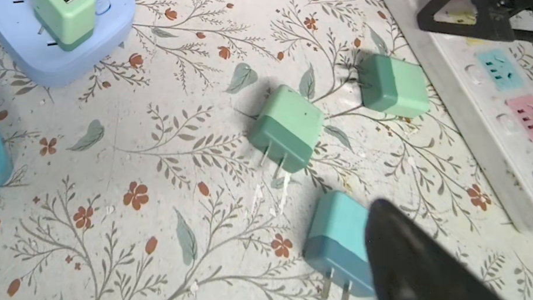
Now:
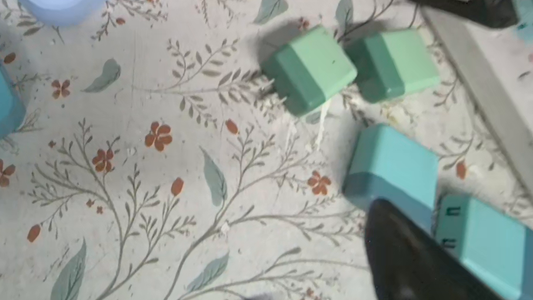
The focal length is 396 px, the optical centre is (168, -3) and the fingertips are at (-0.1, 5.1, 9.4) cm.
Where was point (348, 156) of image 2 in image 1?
[308, 220]
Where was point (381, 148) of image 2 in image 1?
[335, 214]
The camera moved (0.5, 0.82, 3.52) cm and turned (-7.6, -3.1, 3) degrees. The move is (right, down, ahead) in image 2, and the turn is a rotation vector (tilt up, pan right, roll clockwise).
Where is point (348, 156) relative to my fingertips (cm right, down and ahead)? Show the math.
In image 1: (308, 220)
Lens distortion: small
Corrected for the turn = (308, 220) rotated by (7.6, 3.1, -3) degrees = (333, 151)
Disparity in x = 333 - 348 = -15 px
Pixels from centre = 333 - 168 = 165 px
Depth = (focal length * move right - pixels from centre * move ahead) / disparity = (396 * 0.5 - 165 * 3.52) / (-15) = (198 - 580.8) / (-15) = -382.8 / (-15) = 25.5 cm
Right of the camera ≈ 11.6 cm
Down from the camera ≈ 9.6 cm
Offset = (right, down, depth) - fingertips = (11.6, 9.6, 25.5) - (-0.1, 5.1, 9.4) = (11.7, 4.5, 16.1) cm
Between the fingers? no
